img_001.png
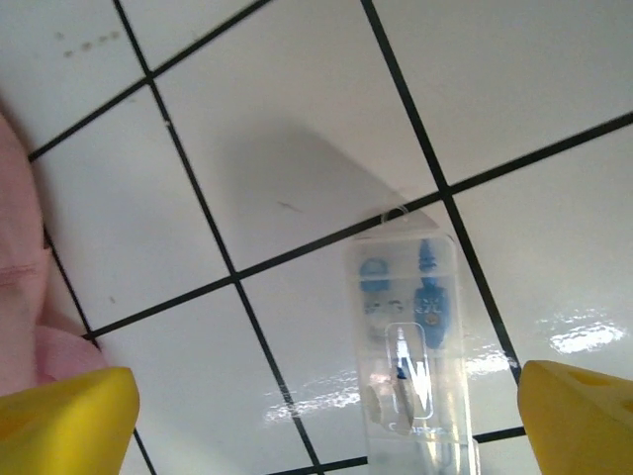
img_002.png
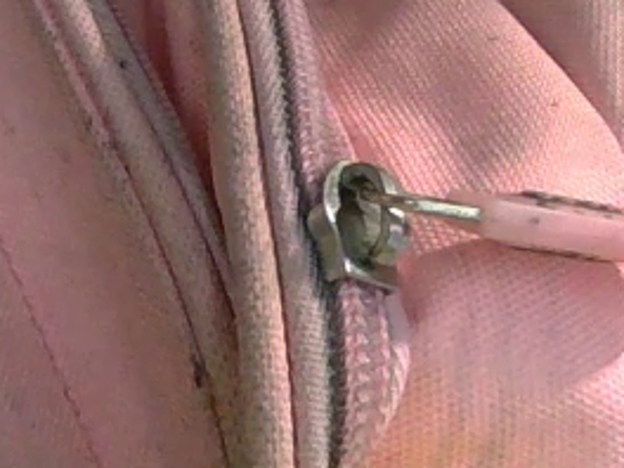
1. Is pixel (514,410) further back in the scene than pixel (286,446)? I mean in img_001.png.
Nope
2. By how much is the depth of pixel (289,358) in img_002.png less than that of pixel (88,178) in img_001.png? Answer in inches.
4.3
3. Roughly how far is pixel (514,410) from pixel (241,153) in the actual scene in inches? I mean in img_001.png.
6.1
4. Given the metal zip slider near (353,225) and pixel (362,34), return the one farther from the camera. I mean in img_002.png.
pixel (362,34)
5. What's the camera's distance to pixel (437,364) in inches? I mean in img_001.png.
6.2
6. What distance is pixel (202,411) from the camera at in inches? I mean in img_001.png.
7.9
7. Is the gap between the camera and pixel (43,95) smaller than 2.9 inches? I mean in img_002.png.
Nope
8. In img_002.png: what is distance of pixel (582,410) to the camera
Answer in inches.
3.8
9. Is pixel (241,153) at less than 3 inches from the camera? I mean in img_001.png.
Nope
